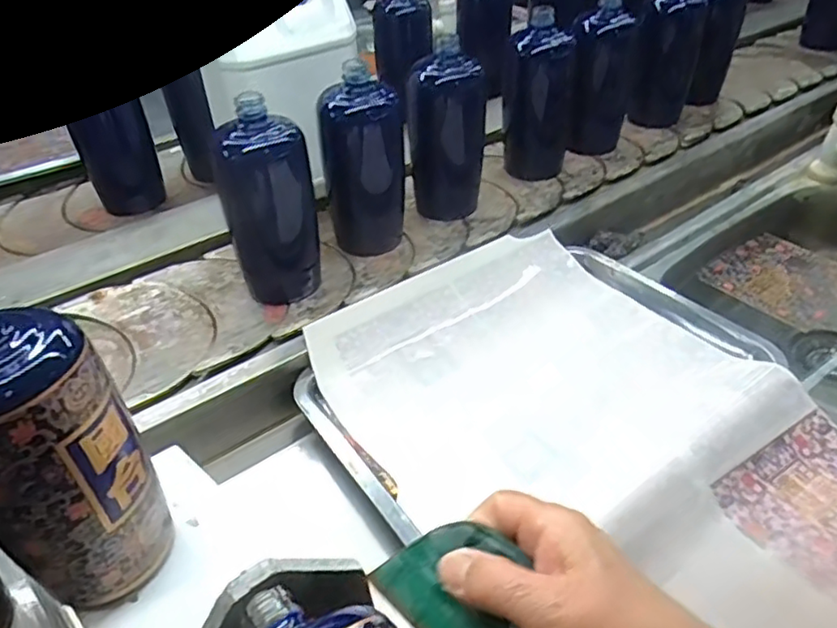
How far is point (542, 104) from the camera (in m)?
0.73
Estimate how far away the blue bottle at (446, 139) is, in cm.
69.2
